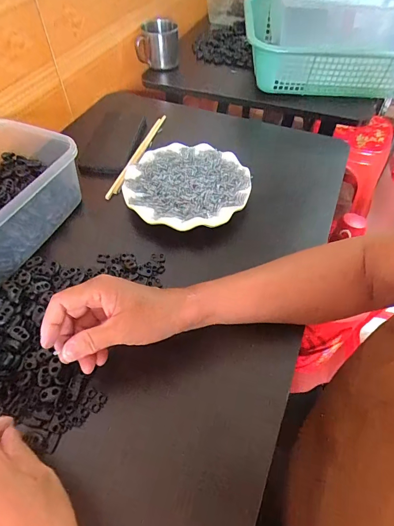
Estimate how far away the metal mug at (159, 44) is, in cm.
78.0
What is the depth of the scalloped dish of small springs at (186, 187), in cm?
50.8
